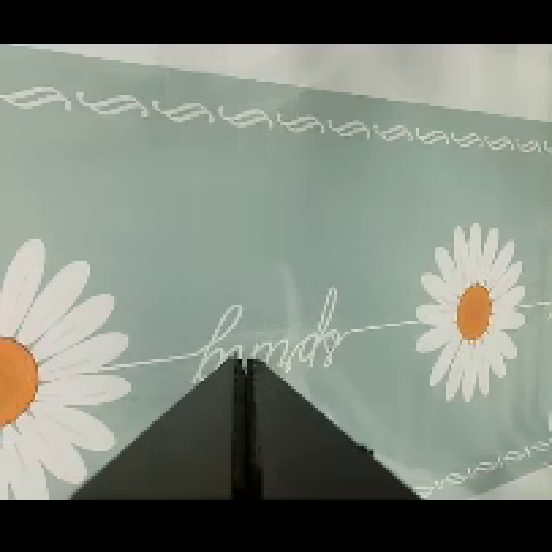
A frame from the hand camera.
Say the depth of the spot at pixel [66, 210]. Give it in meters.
0.271 metres.

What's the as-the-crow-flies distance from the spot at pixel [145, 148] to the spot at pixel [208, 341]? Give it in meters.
0.096 metres.

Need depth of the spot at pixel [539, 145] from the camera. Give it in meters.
0.475 metres.

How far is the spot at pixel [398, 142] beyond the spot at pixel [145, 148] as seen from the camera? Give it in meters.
0.097 metres.

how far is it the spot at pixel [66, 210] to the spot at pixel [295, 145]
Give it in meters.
0.127 metres.

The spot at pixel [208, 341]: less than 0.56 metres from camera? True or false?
True.

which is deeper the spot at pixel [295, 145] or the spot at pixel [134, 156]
The spot at pixel [295, 145].

